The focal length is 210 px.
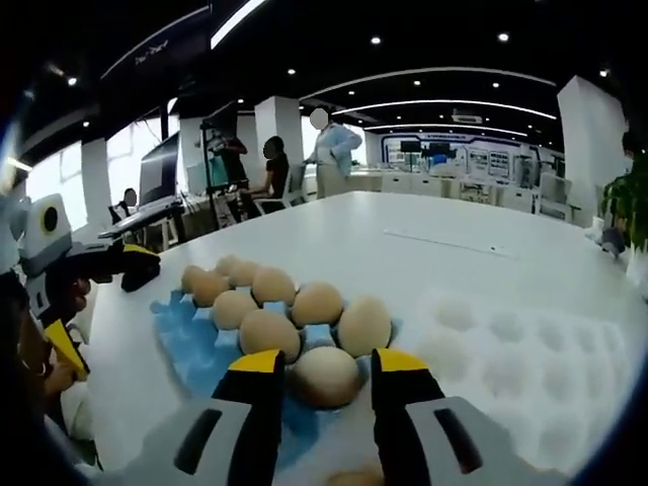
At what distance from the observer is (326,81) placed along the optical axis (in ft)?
11.138

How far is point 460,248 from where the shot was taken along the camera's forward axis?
1.162 ft

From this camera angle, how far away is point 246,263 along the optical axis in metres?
0.225

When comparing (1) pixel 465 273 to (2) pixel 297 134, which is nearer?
(1) pixel 465 273

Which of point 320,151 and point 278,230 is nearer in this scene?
point 278,230

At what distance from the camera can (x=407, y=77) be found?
10.098 feet

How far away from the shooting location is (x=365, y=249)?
0.387 m

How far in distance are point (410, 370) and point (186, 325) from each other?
0.665ft

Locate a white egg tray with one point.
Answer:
(506, 354)

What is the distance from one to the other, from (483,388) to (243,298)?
18.9cm

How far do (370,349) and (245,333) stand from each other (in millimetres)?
87

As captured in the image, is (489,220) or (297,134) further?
(297,134)

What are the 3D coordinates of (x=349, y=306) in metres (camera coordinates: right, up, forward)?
(0.017, -0.041, 0.156)

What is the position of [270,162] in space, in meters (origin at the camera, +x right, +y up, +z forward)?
(-0.586, 0.920, 2.023)

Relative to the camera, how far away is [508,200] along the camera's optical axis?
1796 mm

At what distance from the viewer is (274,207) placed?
216.1cm

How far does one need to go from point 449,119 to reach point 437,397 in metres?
7.279

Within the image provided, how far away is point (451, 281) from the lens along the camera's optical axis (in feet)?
0.841
